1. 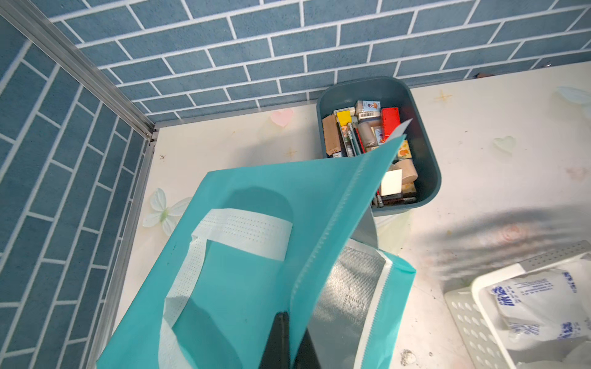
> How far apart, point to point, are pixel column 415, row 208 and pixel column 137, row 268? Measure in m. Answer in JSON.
{"result_m": 0.531}
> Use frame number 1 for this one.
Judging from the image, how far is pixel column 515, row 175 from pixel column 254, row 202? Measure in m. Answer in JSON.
{"result_m": 0.457}
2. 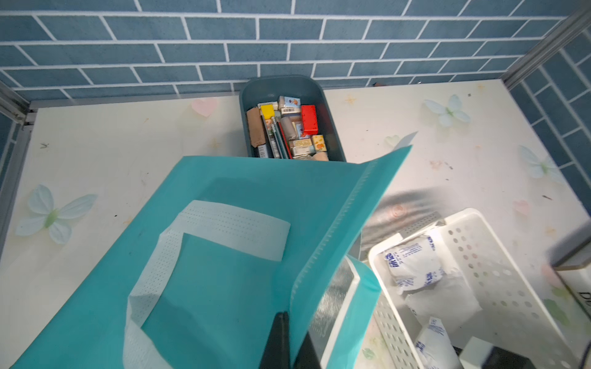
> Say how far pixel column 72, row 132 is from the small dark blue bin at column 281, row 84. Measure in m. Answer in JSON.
{"result_m": 0.418}
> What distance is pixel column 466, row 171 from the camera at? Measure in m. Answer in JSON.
{"result_m": 0.465}
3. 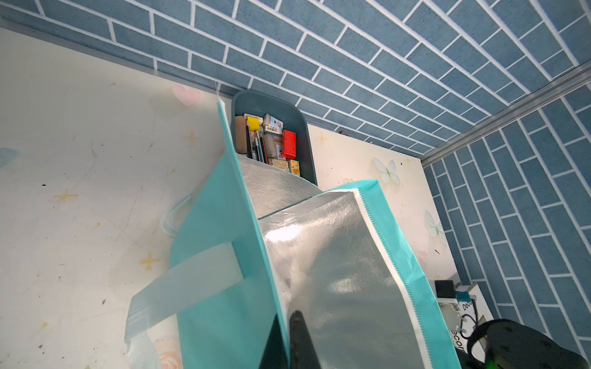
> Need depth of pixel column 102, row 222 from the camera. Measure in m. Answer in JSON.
{"result_m": 0.292}
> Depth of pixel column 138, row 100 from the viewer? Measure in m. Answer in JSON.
{"result_m": 0.376}
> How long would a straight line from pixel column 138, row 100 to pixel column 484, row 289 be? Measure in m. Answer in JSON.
{"result_m": 1.005}
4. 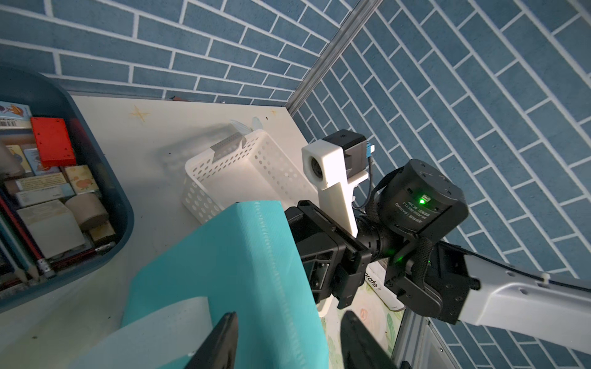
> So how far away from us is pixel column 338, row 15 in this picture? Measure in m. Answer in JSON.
{"result_m": 0.534}
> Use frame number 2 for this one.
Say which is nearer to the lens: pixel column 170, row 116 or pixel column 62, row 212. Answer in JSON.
{"result": "pixel column 62, row 212"}
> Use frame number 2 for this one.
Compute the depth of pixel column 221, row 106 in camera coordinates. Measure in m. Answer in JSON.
{"result_m": 0.457}
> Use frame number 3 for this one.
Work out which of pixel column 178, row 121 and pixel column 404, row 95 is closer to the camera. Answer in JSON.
{"result": "pixel column 178, row 121"}
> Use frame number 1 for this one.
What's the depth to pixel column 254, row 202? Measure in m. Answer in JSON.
{"result_m": 0.163}
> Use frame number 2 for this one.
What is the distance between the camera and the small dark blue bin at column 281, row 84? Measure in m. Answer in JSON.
{"result_m": 0.426}
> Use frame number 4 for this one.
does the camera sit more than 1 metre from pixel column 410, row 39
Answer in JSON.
{"result": false}
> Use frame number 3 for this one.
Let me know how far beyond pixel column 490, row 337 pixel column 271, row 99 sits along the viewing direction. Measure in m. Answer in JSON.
{"result_m": 0.208}
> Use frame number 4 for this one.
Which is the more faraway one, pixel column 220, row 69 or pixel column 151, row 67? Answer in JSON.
{"result": "pixel column 220, row 69"}
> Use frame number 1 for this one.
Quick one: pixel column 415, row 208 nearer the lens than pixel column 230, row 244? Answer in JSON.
{"result": false}
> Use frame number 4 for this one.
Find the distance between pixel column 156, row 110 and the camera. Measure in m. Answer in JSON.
{"result_m": 0.401}
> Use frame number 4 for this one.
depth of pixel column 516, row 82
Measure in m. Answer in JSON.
{"result_m": 0.438}
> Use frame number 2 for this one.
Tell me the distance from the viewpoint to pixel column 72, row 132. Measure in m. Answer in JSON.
{"result_m": 0.403}
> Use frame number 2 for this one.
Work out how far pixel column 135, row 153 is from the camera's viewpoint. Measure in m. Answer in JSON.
{"result_m": 0.402}
